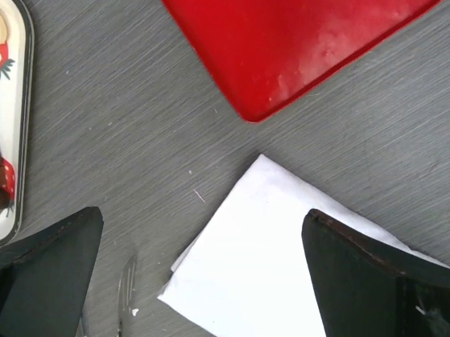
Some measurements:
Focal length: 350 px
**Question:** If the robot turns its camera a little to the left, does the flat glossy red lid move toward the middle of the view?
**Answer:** No

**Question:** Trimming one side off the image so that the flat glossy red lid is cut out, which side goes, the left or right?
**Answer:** Right

